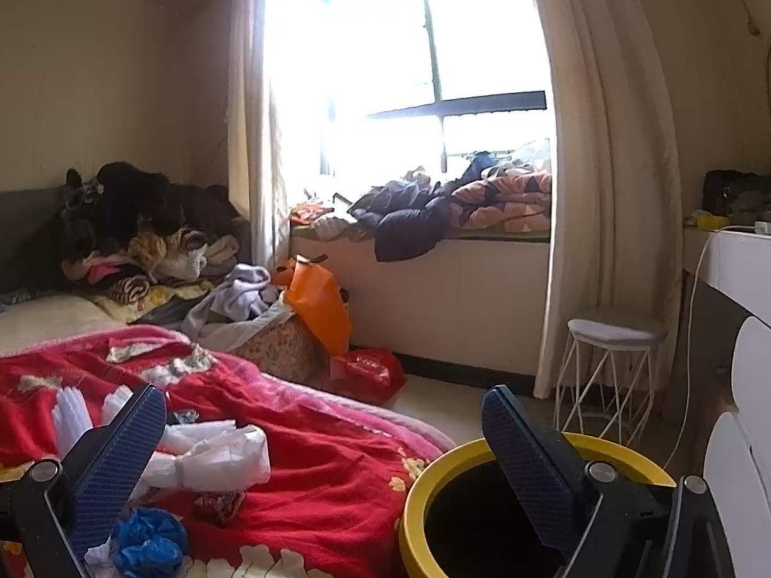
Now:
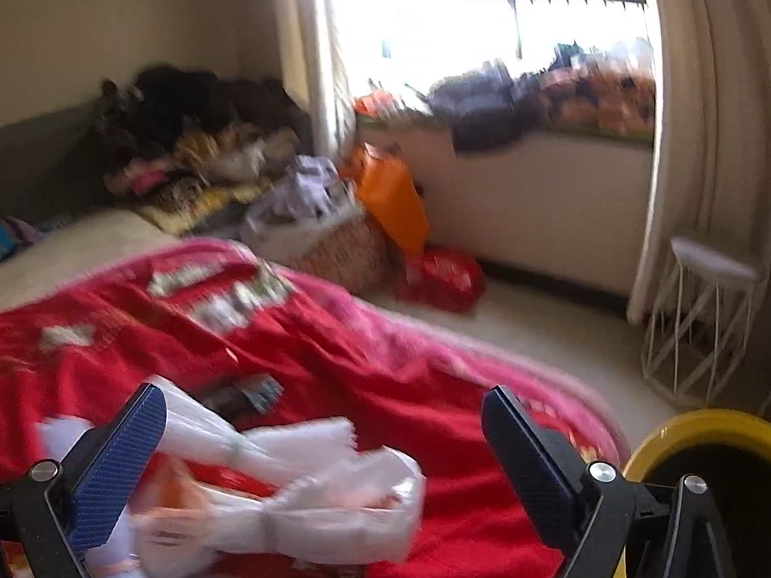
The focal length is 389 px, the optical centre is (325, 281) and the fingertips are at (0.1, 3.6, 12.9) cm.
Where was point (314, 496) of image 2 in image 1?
[204, 448]
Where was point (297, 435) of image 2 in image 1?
[201, 425]
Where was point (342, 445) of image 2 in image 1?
[227, 431]
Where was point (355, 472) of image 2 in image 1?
[229, 436]
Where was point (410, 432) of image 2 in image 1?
[277, 439]
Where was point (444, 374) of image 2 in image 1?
[311, 411]
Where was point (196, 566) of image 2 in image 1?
[135, 498]
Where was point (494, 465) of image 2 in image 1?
[335, 459]
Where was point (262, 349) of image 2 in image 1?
[188, 395]
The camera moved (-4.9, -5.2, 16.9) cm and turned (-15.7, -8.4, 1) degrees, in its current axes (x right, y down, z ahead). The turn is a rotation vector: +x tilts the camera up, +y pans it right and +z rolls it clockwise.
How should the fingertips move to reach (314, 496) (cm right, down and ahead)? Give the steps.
Match in image 1: (204, 448)
Lens distortion: large, but it mostly cancels out here
Without the rotation = (204, 448) rotated by (15.7, 8.4, -1) degrees = (273, 330)
Disparity in y = 330 - 496 = -166 px
Pixels from centre = 330 - 281 = 49 px
Depth = (focal length · move down - pixels from centre · move ahead) / disparity = (389 · (-5.2) - 49 · 16.9) / (-166) = (-2022.8 - 828.1) / (-166) = -2850.9 / (-166) = 17.2 cm
Right of the camera ≈ -0.6 cm
Down from the camera ≈ 10.7 cm
Offset = (right, down, depth) - fingertips = (-0.6, 10.7, 17.2) - (0.1, 3.6, 12.9) = (-0.7, 7.1, 4.3) cm
Is that point where the fingertips would close? no
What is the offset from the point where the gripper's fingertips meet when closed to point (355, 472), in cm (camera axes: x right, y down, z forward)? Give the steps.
Match in image 1: (229, 436)
Lens distortion: large, but it mostly cancels out here
Without the rotation = (229, 436) rotated by (15.7, 8.4, -1) degrees = (294, 321)
Disparity in y = 321 - 472 = -151 px
Pixels from centre = 321 - 281 = 40 px
Depth = (focal length · move down - pixels from centre · move ahead) / disparity = (389 · (-5.2) - 40 · 16.9) / (-151) = (-2022.8 - 676) / (-151) = -2698.8 / (-151) = 17.9 cm
Right of the camera ≈ 1.5 cm
Down from the camera ≈ 9.6 cm
Offset = (right, down, depth) - fingertips = (1.5, 9.6, 17.9) - (0.1, 3.6, 12.9) = (1.4, 6.0, 5.0) cm
Is that point where the fingertips would close? no
